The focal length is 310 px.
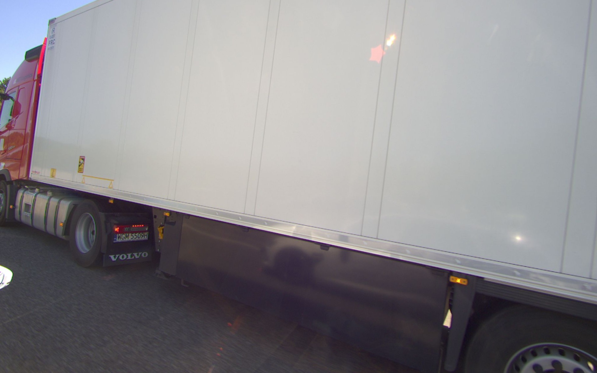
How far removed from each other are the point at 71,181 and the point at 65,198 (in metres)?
0.60

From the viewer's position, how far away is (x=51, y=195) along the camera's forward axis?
551cm

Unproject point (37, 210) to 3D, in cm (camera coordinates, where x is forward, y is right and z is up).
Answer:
(571, -489, -28)

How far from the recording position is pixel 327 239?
7.96 ft

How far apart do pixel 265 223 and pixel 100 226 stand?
3157 mm

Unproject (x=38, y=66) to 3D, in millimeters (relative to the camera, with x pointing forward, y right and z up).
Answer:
(6278, -5354, 2536)

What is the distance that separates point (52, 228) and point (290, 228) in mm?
4855

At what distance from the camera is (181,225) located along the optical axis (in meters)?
4.19

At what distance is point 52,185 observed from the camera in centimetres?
534

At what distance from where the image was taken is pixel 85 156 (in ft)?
15.4

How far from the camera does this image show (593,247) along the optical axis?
5.61 ft

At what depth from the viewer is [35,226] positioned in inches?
224

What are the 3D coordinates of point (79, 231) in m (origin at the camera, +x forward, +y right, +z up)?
(4.76, -3.41, -0.55)

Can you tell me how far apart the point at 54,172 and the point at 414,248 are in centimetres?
602

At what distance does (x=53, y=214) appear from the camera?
17.2 feet

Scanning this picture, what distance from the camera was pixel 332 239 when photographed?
2.39 meters

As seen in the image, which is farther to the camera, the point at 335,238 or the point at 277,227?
the point at 277,227

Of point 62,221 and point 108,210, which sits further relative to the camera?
point 62,221

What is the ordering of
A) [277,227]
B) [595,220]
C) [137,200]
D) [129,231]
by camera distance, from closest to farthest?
[595,220]
[277,227]
[137,200]
[129,231]

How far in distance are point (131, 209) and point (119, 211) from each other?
58 cm

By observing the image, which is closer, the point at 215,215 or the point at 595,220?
the point at 595,220

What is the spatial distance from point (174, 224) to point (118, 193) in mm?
916

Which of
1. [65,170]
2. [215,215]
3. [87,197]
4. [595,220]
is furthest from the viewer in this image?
[87,197]
